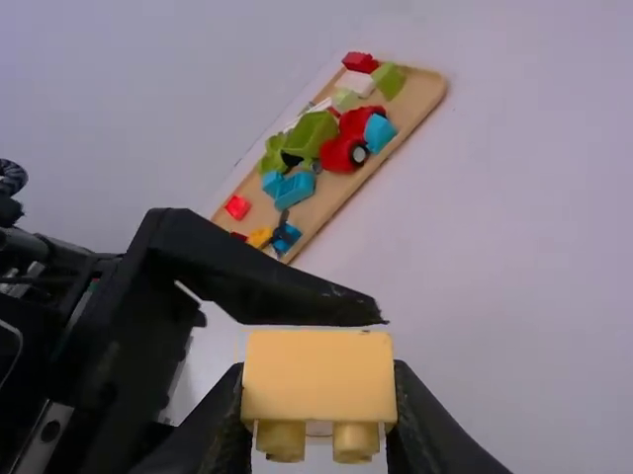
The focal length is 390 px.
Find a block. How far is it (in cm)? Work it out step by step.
Pixel: (390, 78)
Edge pixels: (378, 89), (401, 69)
Apparent size = √((401 − 378)² + (89 − 69)²) = 30 px
True size ≈ 4.0 cm
Distance = focal length × true size / apparent size = 390 × 4.0 / 30 = 52.0 cm
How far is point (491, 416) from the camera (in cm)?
23.6
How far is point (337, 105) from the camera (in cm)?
54.5
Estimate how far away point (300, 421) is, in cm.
8.1
